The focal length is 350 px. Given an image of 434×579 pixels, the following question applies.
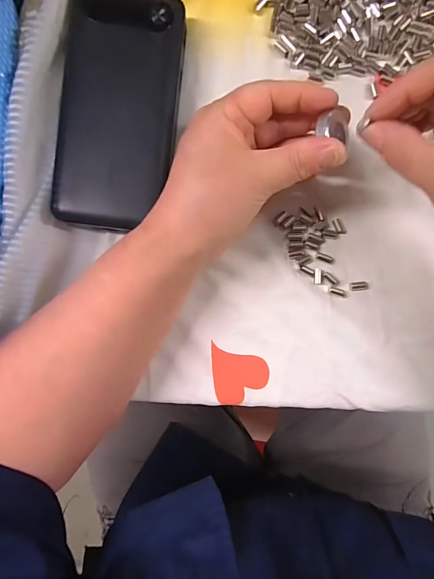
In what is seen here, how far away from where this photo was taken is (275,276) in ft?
0.842

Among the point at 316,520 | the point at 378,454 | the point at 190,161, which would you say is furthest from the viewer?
the point at 378,454

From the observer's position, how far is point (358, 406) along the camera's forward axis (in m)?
0.254

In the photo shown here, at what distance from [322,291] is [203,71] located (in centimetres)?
18.2

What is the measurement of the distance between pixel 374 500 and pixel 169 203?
40.1cm

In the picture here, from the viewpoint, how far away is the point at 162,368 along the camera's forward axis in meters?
0.258

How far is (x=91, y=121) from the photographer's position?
9.35 inches

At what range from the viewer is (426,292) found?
0.855 feet

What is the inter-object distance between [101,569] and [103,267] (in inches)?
6.84

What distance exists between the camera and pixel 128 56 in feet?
0.806

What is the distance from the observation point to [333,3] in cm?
26.0

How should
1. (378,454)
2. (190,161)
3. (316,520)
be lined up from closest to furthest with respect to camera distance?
(190,161) → (316,520) → (378,454)

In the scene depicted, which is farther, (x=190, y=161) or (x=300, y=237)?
(x=300, y=237)

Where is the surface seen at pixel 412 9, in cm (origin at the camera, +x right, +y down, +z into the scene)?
(14.4, -20.6, 26.1)

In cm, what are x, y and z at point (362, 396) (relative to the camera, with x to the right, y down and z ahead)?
(10.8, 8.0, 25.3)

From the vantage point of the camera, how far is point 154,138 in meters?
0.243

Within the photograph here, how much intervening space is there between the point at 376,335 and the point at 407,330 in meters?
0.026

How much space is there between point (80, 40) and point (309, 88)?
0.153 meters

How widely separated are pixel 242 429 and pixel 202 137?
0.411 metres

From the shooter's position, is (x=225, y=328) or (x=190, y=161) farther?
(x=225, y=328)

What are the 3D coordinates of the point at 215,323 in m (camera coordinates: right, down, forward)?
(0.000, 0.025, 0.257)

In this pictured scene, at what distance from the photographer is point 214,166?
0.196m
